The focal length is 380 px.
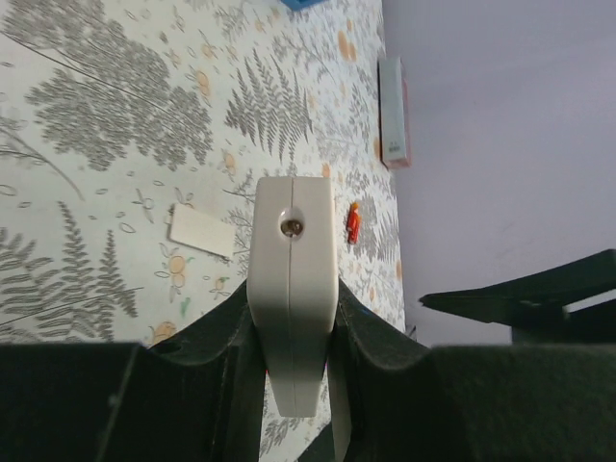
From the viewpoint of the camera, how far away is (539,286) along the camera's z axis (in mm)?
238

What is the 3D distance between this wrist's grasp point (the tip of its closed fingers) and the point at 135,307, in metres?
0.108

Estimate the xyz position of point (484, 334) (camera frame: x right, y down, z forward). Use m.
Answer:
(0.360, 0.195, 0.733)

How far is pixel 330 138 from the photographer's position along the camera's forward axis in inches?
18.34

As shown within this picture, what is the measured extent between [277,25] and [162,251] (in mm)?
262

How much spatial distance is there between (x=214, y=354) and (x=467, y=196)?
749mm

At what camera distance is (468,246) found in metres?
0.734

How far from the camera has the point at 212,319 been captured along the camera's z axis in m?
0.096

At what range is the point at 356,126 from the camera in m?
0.557

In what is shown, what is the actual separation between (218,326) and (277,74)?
1.048 ft

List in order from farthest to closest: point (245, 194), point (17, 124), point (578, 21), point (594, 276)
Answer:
point (578, 21) > point (245, 194) > point (594, 276) > point (17, 124)

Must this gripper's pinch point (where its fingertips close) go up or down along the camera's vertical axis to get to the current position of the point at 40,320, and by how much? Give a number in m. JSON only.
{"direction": "down", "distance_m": 0.019}

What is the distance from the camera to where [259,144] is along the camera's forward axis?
1.061 ft

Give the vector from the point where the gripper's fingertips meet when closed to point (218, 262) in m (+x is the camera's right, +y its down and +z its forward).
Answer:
(-0.057, 0.002, 0.119)

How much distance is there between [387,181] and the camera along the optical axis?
27.30 inches

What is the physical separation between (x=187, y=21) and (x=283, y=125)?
0.432ft

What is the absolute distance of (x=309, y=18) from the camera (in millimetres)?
431

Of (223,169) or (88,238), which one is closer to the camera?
(88,238)

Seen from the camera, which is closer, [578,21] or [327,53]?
[327,53]

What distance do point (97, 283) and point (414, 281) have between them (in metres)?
0.690

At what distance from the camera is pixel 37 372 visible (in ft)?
0.106

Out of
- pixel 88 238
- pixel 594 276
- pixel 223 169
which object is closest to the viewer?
pixel 88 238

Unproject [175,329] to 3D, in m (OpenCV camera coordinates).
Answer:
(-0.076, 0.058, 0.230)

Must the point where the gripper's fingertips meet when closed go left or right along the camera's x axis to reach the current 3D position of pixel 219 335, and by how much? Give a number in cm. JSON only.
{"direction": "left", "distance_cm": 1.7}

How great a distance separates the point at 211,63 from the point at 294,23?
0.167 metres

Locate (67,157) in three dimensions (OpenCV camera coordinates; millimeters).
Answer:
(-110, -37, 177)

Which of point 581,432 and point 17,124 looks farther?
point 17,124
